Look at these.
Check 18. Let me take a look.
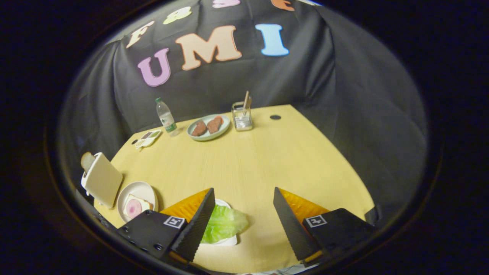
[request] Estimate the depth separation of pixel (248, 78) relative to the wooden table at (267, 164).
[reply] Roughly 31.6 centimeters.
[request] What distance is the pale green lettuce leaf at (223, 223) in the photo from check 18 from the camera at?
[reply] The pale green lettuce leaf at (223, 223) in the photo from check 18 sits about 20.8 centimeters away.
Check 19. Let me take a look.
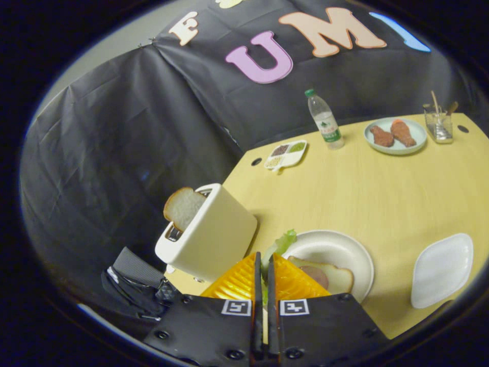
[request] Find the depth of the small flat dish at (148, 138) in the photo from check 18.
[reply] Maybe 55.5 centimeters.
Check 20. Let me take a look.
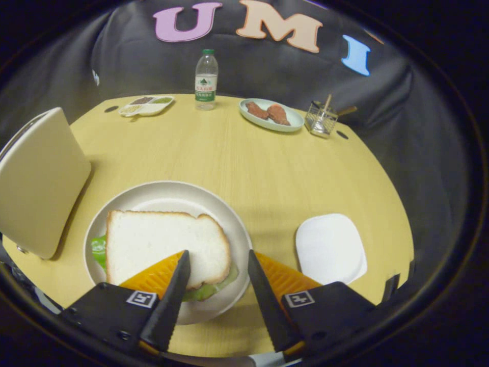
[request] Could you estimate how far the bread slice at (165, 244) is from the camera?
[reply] It's roughly 14.9 centimeters from the lens.
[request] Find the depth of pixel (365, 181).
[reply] Estimated at 39.8 centimeters.
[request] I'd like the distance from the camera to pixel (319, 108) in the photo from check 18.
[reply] Maybe 77.5 centimeters.
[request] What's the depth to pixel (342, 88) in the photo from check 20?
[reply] 57.4 centimeters.
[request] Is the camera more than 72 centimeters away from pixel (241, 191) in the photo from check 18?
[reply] No
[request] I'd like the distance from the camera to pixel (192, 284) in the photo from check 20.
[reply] It's roughly 12.8 centimeters from the lens.
